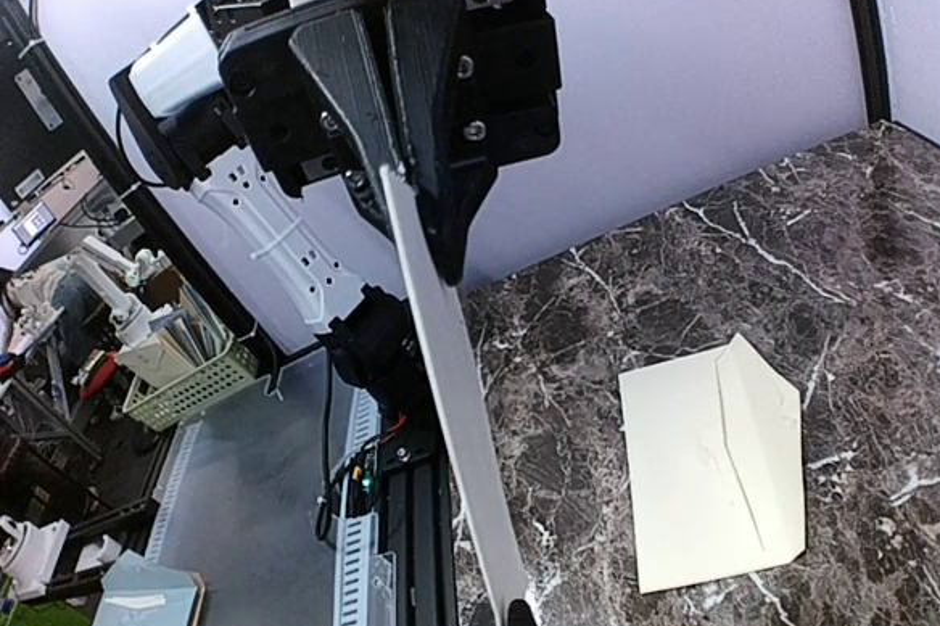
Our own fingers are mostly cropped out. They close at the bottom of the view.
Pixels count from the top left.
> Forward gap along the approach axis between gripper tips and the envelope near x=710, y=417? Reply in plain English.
About 30.8 centimeters along the axis.
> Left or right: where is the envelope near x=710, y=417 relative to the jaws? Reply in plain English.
Easy: right.
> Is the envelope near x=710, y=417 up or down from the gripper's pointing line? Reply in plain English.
Shift down.
